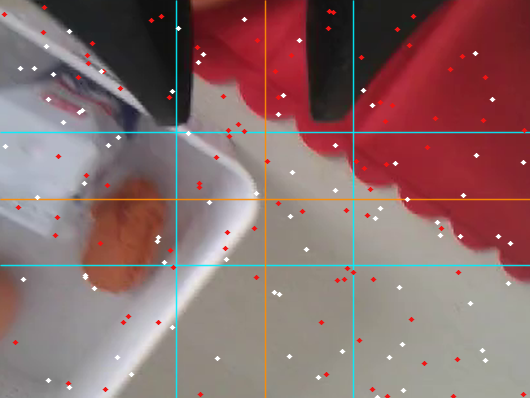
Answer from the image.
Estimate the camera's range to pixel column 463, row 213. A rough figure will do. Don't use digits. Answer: thirty-seven centimetres
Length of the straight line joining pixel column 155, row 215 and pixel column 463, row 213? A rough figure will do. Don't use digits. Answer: eighteen centimetres
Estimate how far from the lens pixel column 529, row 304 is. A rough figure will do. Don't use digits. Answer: forty centimetres
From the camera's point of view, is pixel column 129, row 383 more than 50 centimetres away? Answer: no
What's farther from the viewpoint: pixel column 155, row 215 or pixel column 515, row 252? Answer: pixel column 515, row 252
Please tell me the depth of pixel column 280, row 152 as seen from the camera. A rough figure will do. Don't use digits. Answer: thirty-five centimetres
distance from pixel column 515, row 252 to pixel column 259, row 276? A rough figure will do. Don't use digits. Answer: fifteen centimetres
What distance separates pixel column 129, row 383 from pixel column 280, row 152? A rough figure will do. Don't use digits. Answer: eighteen centimetres
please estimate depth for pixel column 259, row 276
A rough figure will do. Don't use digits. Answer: thirty-eight centimetres
